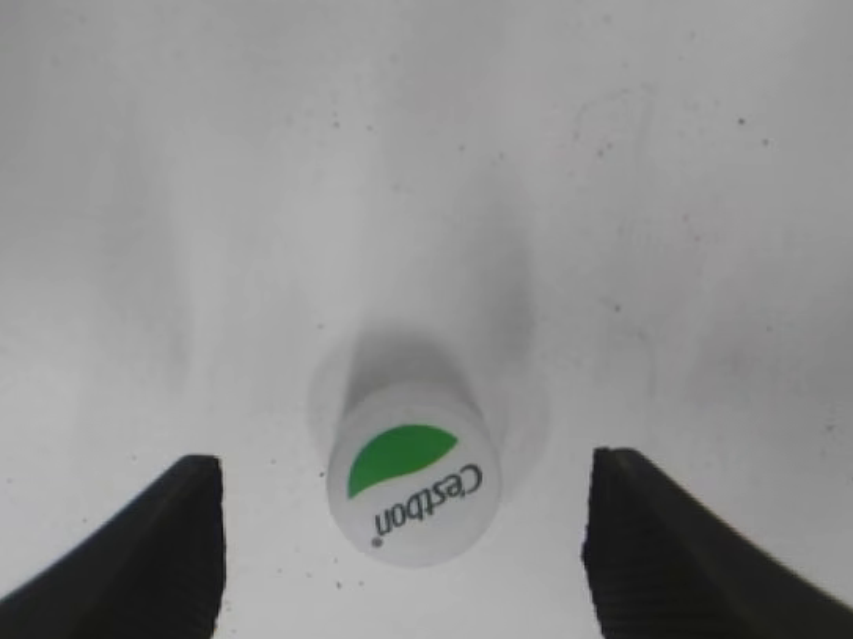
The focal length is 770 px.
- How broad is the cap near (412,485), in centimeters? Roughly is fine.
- 3 centimeters.
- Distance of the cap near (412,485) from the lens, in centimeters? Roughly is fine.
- 13 centimeters.
